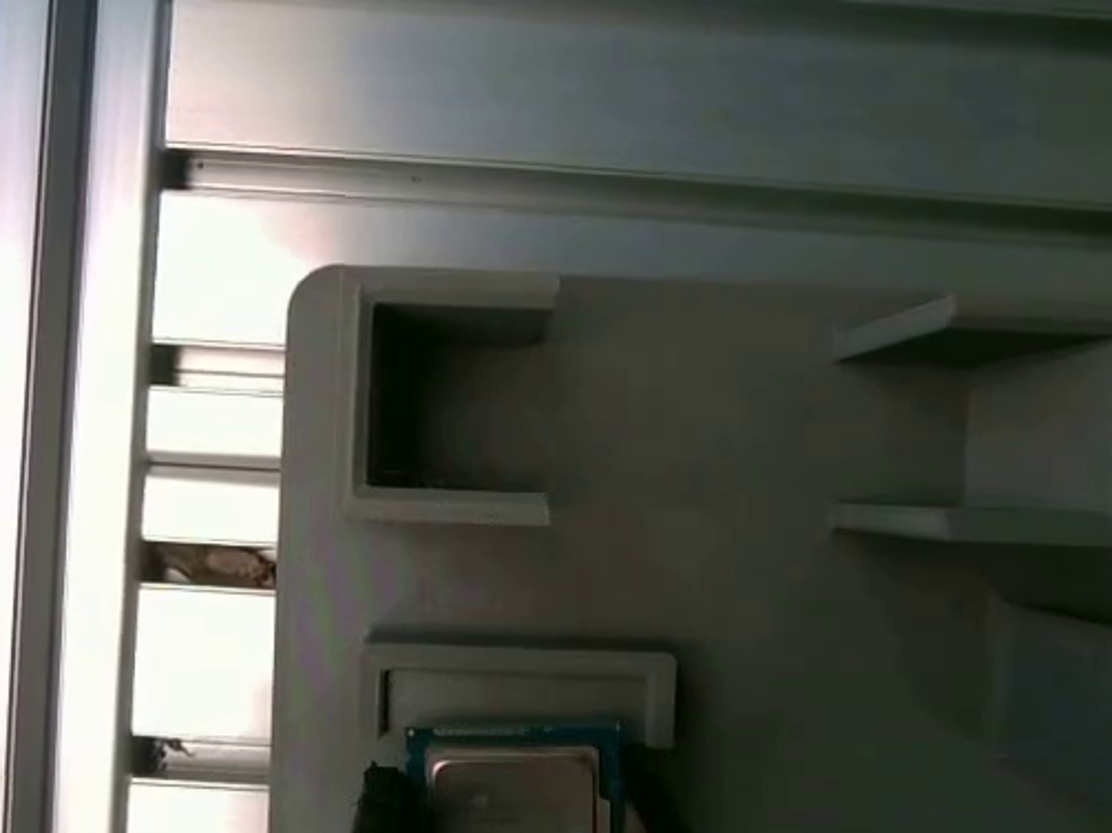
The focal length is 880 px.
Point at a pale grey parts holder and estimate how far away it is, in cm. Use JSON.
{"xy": [1057, 378], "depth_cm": 14.6}
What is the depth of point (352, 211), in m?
0.175
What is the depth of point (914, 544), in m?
0.170
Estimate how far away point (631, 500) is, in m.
0.169
